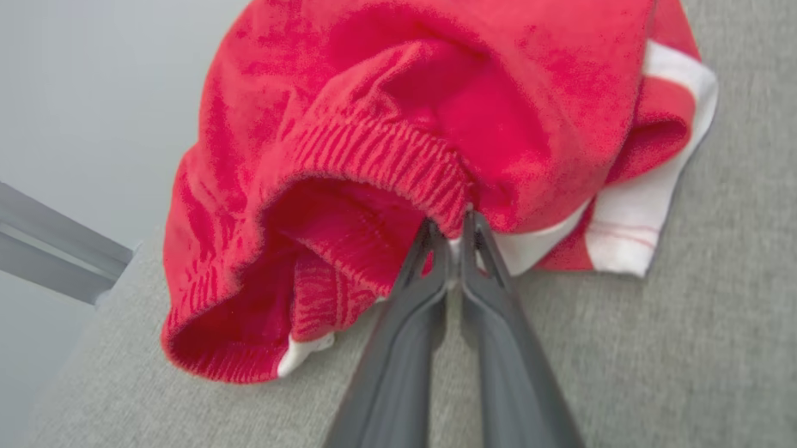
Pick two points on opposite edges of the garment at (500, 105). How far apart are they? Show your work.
Actual size ≈ 19.5 cm
Edge pixels: (172, 198), (697, 50)
Apparent size = sqrt((697 - 172)^2 + (198 - 50)^2) = 545 px
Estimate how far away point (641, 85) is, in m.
0.114
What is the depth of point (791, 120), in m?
0.137
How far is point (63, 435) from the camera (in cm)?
19.8
